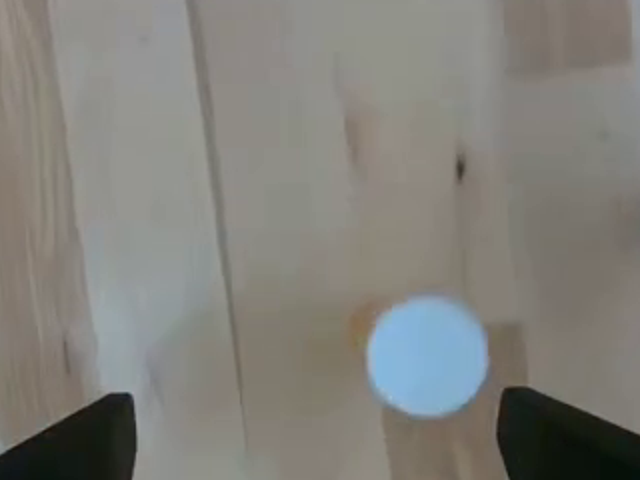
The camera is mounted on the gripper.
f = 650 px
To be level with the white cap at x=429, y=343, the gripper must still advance 3.2cm.
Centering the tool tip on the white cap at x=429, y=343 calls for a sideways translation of 2.7cm right.
